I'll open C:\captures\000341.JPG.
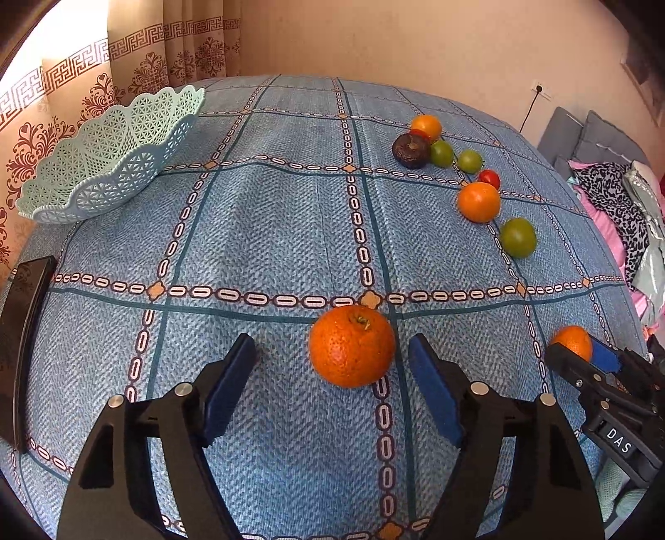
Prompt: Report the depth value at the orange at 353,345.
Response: about 9.6 centimetres

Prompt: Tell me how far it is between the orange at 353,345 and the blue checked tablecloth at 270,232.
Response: about 9.8 centimetres

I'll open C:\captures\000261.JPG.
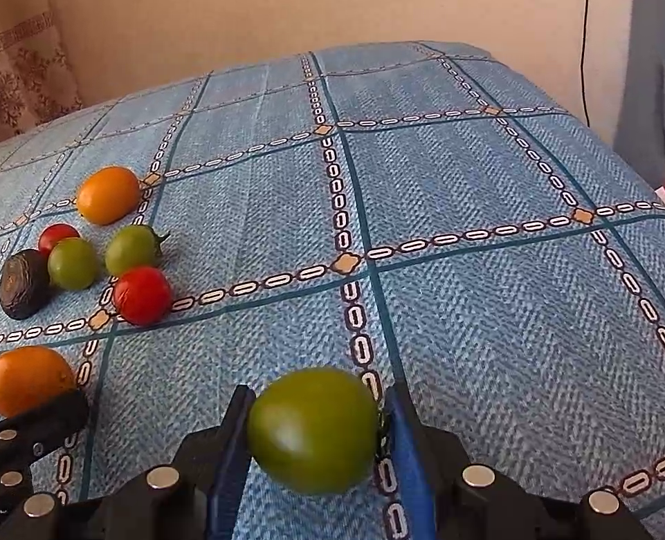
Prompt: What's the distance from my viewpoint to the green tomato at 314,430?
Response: about 9.3 centimetres

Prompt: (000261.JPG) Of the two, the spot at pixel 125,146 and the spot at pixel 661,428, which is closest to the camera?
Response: the spot at pixel 661,428

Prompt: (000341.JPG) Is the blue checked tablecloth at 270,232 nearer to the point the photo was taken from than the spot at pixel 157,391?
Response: no

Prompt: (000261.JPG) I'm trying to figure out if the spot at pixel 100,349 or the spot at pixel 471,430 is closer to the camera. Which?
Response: the spot at pixel 471,430

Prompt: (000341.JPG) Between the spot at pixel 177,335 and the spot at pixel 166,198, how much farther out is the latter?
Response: about 5.3 centimetres

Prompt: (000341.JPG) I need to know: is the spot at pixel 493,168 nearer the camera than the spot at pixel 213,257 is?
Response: no

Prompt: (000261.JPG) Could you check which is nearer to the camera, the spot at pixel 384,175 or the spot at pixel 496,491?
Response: the spot at pixel 496,491

